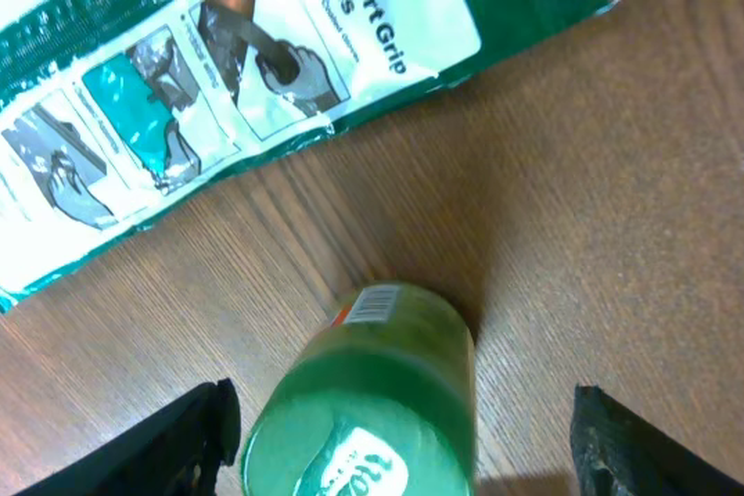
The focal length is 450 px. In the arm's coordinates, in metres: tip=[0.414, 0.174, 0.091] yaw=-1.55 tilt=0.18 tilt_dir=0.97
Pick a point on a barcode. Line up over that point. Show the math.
Barcode: pixel (373, 306)
Going straight down, the gripper lands at: (427, 259)
Error right in the picture ~ -0.016 m
Error up in the picture ~ -0.009 m
Picture right, in the arm's axes = (cos(yaw), sin(yaw)) = (cos(-1.55), sin(-1.55)) = (0.021, -1.000)
Picture up, in the arm's axes = (-sin(yaw), cos(yaw)) = (1.000, 0.021)
Move = error right * picture right + error up * picture up = -0.016 * (0.021, -1.000) + (-0.009) * (1.000, 0.021) = (-0.009, 0.016) m
Goal = tip + move = (0.414, 0.174) + (-0.009, 0.016) = (0.405, 0.190) m
Length of the move = sqrt((-0.009)**2 + 0.016**2) = 0.018 m
Lined up to begin with (within 0.02 m)? 0.018 < 0.02, so yes
